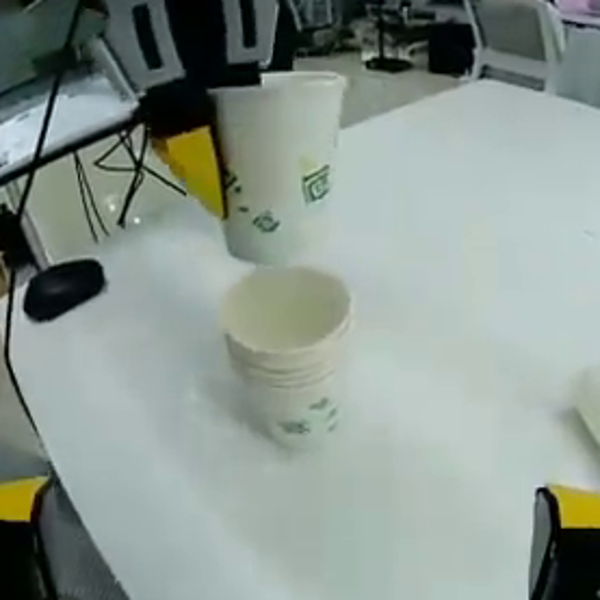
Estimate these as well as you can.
To keep a tool well away from the white paper cup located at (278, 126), on which side of the black mouse should it wait, left or right in the image? left
For a viewer looking at a mirror reflection of this photo, which item sits on the right-hand side, the white paper cup or the black mouse? the black mouse
In the OpenGL convention, where the camera looks down the negative z axis, which object has the more negative z value, the white paper cup or the black mouse? the black mouse
If this scene were split into depth-ordered layers for compositing, would the layer for the white paper cup sit below the layer for the black mouse? no
